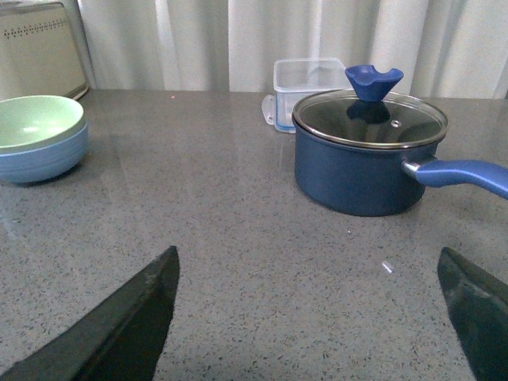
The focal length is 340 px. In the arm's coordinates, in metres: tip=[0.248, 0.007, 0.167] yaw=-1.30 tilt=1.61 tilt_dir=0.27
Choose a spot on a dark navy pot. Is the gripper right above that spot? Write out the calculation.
Dark navy pot: at (368, 154)
Going straight down, the gripper lands: below the picture
Offset right in the picture ≈ 0.081 m
Offset up in the picture ≈ 0.225 m
Picture right, in the arm's axes = (cos(yaw), sin(yaw)) = (cos(-1.30), sin(-1.30)) = (0.267, -0.964)
Picture up, in the arm's axes = (-sin(yaw), cos(yaw)) = (0.964, 0.267)
Move = offset right · picture right + offset up · picture up = 0.081 · (0.267, -0.964) + 0.225 · (0.964, 0.267) = (0.239, -0.018) m
New position = tip + move = (0.248, 0.007) + (0.239, -0.018) = (0.487, -0.011) m
Length of the move = √(0.239² + (-0.018)²) = 0.240 m
Lined up (within 0.02 m)? 0.240 ≥ 0.02, so no
